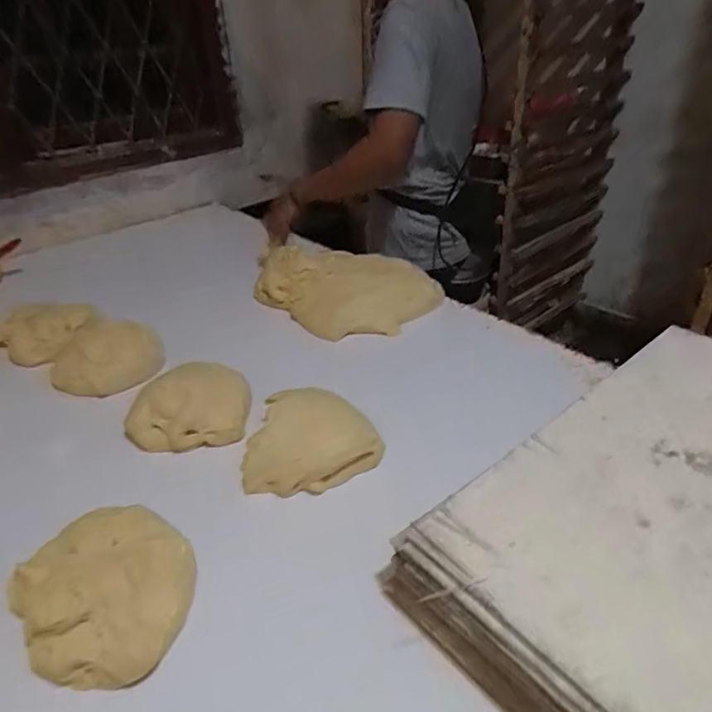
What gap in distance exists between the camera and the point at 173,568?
592mm

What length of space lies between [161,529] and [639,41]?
2.217 meters

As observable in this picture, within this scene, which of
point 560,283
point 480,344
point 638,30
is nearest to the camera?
point 480,344

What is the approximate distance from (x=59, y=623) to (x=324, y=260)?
0.836 m

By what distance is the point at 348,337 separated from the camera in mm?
1082

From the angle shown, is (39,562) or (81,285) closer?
(39,562)

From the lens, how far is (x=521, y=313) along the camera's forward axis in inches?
87.44

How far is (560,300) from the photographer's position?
2.429 m

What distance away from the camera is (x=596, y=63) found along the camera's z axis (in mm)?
1994

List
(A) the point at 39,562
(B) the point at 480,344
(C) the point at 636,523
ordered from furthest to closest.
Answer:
(B) the point at 480,344 → (A) the point at 39,562 → (C) the point at 636,523

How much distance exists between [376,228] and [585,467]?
114.3 centimetres

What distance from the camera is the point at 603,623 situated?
0.455m

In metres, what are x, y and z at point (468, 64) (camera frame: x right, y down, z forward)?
(0.246, -0.639, 1.196)

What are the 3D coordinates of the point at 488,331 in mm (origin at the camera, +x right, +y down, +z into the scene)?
(255, -47, 1054)

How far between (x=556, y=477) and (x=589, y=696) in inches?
8.77

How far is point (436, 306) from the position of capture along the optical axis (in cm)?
113.3

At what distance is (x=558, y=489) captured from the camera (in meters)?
0.578

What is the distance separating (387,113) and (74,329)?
29.57 inches

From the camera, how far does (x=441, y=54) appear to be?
3.688 ft

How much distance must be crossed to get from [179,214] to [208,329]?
16.43 inches

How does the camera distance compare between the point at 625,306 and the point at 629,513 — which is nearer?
the point at 629,513

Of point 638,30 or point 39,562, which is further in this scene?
point 638,30

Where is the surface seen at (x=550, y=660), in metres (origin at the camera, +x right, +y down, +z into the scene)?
(0.157, 0.244, 0.437)
